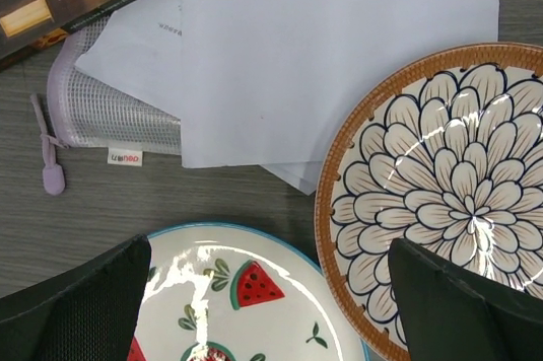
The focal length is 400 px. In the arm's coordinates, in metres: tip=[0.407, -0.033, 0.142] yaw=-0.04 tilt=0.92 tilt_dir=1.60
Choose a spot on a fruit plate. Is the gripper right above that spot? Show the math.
Fruit plate: pixel (246, 350)
Where the gripper would land: (291, 231)
Gap right in the picture ~ -0.030 m
Gap up in the picture ~ -0.081 m
Picture right, in the arm's axes = (cos(yaw), sin(yaw)) = (cos(-0.04), sin(-0.04)) = (0.999, -0.040)
Picture up, in the arm's axes = (-sin(yaw), cos(yaw)) = (0.040, 0.999)
Move = gap right * picture right + gap up * picture up = -0.030 * (0.999, -0.040) + (-0.081) * (0.040, 0.999) = (-0.033, -0.080) m
Goal = tip + move = (0.407, -0.033) + (-0.033, -0.080) = (0.374, -0.113) m
Length of the move = sqrt((-0.033)**2 + (-0.080)**2) = 0.087 m
Lined up (within 0.02 m)? 0.087 >= 0.02, so no
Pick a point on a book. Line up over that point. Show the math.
Book: pixel (20, 0)
Where the gripper would land: (291, 231)
Gap right in the picture ~ -0.182 m
Gap up in the picture ~ 0.156 m
Picture right, in the arm's axes = (cos(yaw), sin(yaw)) = (cos(-0.04), sin(-0.04)) = (0.999, -0.040)
Picture up, in the arm's axes = (-sin(yaw), cos(yaw)) = (0.040, 0.999)
Move = gap right * picture right + gap up * picture up = -0.182 * (0.999, -0.040) + 0.156 * (0.040, 0.999) = (-0.176, 0.163) m
Goal = tip + move = (0.407, -0.033) + (-0.176, 0.163) = (0.231, 0.130) m
Length of the move = sqrt((-0.176)**2 + 0.163**2) = 0.240 m
Lined up already (within 0.02 m)? 0.240 >= 0.02, so no
